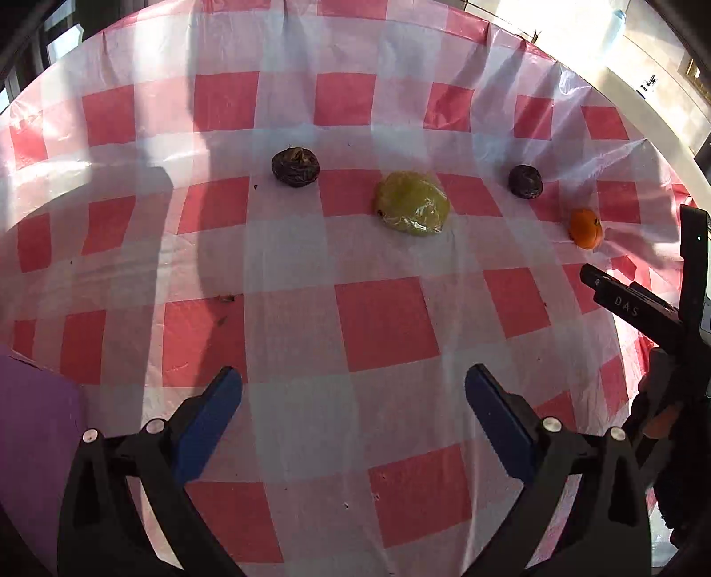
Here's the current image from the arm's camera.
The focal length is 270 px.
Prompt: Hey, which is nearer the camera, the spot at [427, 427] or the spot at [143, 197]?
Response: the spot at [427, 427]

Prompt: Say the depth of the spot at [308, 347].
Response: about 0.151 m

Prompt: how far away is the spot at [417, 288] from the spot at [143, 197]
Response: about 0.245 m

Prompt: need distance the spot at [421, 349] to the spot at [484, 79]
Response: about 0.270 m

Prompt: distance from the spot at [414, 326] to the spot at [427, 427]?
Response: about 0.062 m

